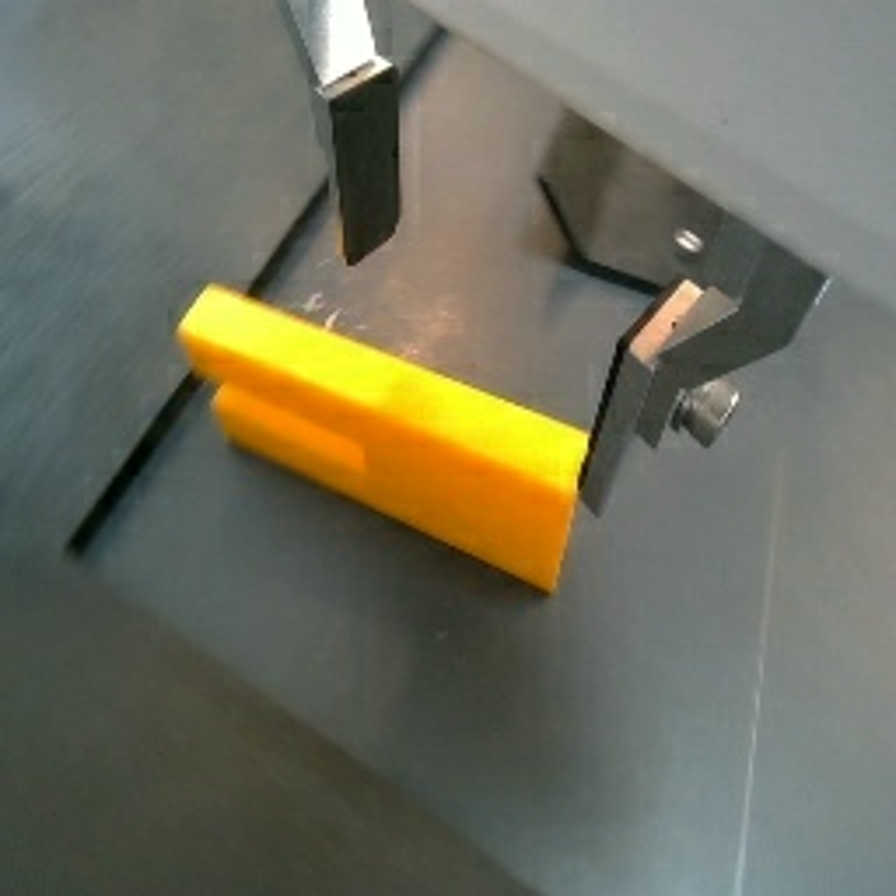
the yellow stand longest visible dimension: 14.8cm
lens-to-yellow stand distance: 17.4cm
